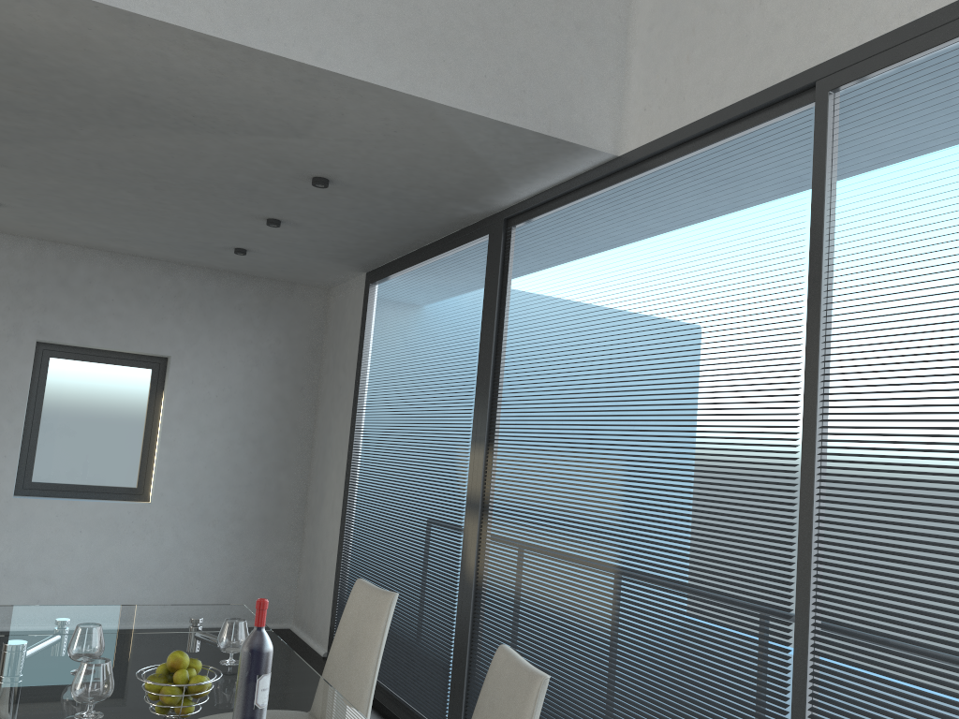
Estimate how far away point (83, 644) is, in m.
2.35
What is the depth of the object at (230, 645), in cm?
262.9
